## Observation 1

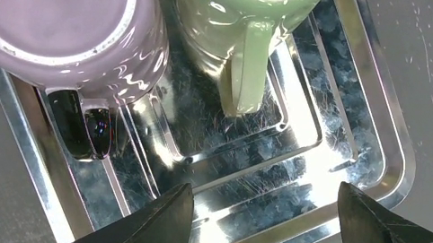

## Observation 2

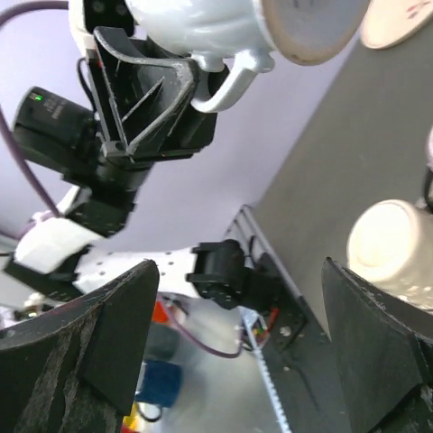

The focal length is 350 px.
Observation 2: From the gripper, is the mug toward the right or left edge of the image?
Right.
